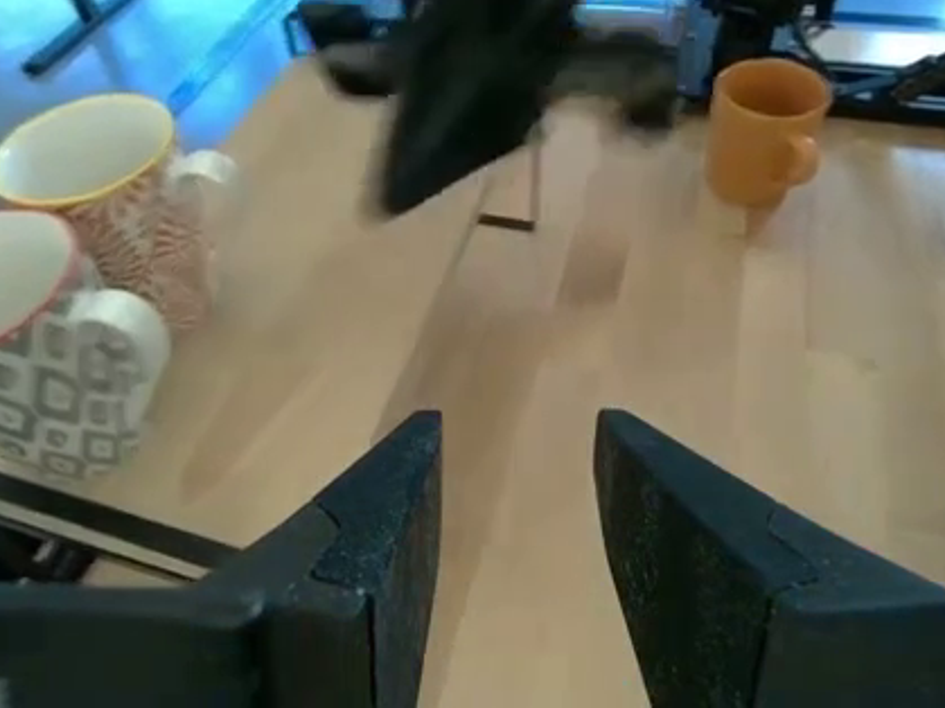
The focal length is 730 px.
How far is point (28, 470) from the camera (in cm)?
32.2
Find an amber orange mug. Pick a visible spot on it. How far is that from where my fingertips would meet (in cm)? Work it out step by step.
Where the fingertips would meet: at (516, 437), depth ≈ 11.0 cm
Amber orange mug: at (770, 91), depth ≈ 63.6 cm
Forward = object depth - fingertip depth = 63.6 - 11.0 = 52.6 cm
Right of the fingertips ≈ 27.1 cm
Down from the fingertips ≈ -21.1 cm
Straight-line distance = √(forward² + right² + down²) = √(52.6² + 27.1² + (-21.1)²) = 62.8 cm
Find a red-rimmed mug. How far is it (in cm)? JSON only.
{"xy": [23, 355], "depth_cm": 26.7}
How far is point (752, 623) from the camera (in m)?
0.06
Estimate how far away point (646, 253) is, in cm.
62.3
